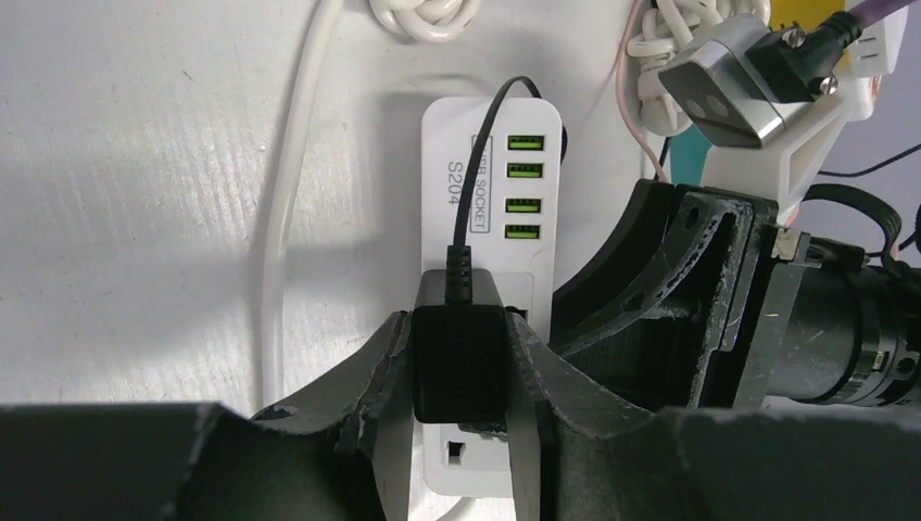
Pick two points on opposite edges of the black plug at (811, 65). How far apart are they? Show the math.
Actual size ≈ 2.3 cm
Endpoints: (800, 28), (821, 95)
Size in pixels = √((821 - 800)² + (95 - 28)²) = 70 px
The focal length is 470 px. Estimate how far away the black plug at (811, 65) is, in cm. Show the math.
Distance = focal length · actual size / size in pixels = 470 · 2.3 / 70 = 15.4 cm
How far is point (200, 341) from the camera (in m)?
0.151
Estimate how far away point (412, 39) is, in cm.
18.3
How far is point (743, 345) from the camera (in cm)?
16.0
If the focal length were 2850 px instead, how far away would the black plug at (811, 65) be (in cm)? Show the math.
Distance = focal length · actual size / size in pixels = 2850 · 2.3 / 70 = 93.6 cm
